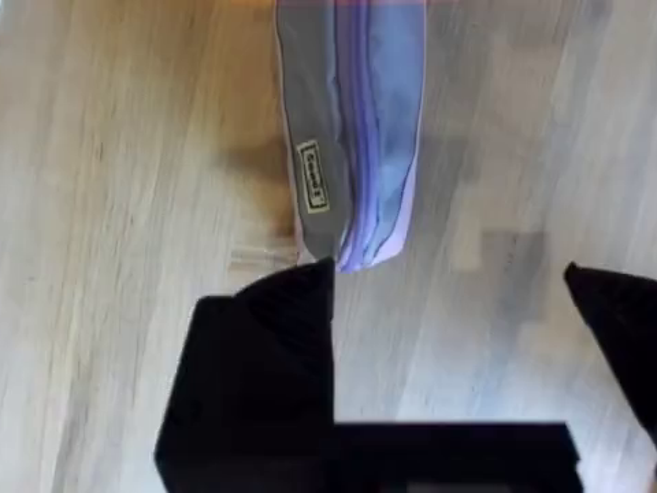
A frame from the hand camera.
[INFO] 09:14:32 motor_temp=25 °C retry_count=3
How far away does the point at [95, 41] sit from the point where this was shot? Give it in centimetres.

34.1 cm

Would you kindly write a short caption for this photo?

Gripper approaching a zippered pouch

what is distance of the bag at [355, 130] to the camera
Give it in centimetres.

24.3 cm

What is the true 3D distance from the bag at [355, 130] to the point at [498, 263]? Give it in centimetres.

15.5 cm

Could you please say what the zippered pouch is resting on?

The zippered pouch is resting on a wooden surface.

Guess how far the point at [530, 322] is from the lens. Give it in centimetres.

33.9 cm

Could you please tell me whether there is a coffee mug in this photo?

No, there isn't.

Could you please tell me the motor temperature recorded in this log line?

25 °C

